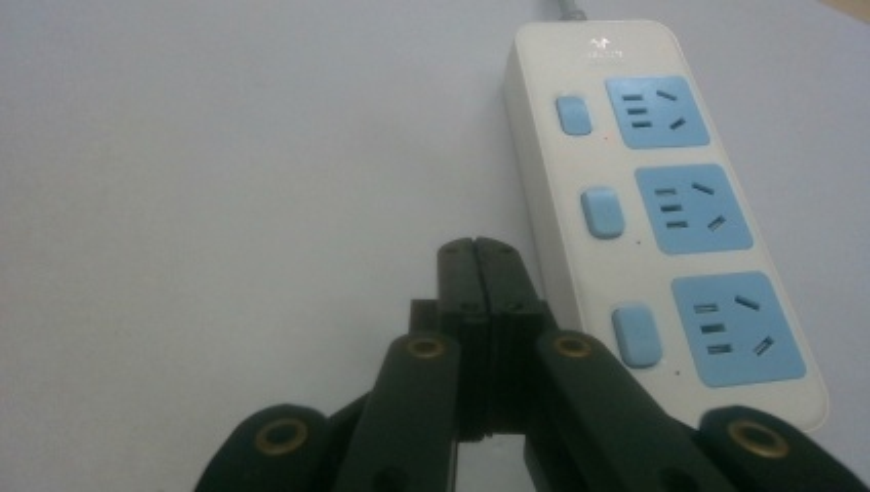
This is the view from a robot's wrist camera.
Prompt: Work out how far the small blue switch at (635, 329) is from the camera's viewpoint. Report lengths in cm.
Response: It's 13.3 cm away.

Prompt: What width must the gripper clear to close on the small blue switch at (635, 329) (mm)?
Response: About 11 mm.

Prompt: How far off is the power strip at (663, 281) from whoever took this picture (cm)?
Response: The camera is 14.1 cm from the power strip at (663, 281).

